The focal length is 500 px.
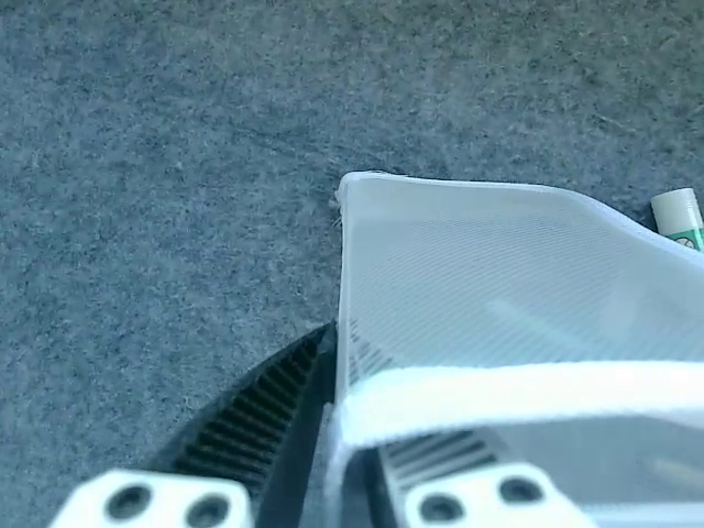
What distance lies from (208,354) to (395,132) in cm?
16.4

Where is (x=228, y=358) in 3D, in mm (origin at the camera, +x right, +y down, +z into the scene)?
(-69, 45, 267)

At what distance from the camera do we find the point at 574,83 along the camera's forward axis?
0.292 m

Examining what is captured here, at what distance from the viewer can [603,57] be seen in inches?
11.59

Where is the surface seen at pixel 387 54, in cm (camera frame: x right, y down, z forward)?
(1.9, -13.3, 30.0)

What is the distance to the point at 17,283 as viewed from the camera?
0.902 ft

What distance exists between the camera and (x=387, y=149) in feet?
0.947

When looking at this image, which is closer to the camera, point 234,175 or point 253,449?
point 253,449

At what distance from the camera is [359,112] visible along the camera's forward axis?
29.4 cm

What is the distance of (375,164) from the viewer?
11.30 inches

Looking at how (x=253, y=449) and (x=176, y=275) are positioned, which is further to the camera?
(x=176, y=275)

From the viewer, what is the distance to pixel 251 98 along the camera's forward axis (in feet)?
0.970

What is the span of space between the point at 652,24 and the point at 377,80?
16.8cm

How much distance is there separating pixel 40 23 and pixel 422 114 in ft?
0.792

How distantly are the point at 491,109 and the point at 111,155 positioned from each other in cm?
22.2

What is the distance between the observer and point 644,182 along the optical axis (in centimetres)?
28.1

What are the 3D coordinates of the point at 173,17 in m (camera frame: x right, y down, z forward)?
(-0.112, -0.158, 0.305)

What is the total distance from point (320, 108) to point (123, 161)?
0.118 meters

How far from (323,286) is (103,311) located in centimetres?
12.1

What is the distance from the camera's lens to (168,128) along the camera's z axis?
11.49 inches
